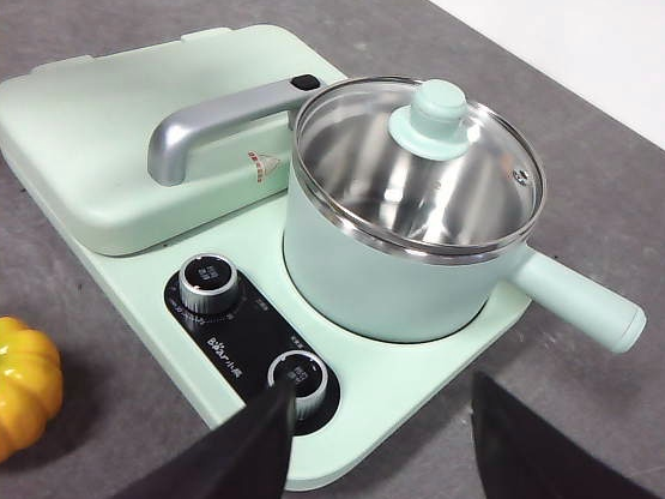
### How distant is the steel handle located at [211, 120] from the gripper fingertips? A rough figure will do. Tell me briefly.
Estimated at 0.26 metres.

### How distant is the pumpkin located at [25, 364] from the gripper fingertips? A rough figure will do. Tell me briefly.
Estimated at 0.26 metres.

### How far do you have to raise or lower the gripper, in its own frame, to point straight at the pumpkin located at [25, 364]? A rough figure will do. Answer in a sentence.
Shift 0.08 metres down.

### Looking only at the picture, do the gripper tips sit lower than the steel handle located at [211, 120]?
Yes.

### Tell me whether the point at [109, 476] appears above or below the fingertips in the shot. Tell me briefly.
In the shot, the point at [109, 476] is below the fingertips.

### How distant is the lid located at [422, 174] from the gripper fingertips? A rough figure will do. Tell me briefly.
Estimated at 0.22 metres.

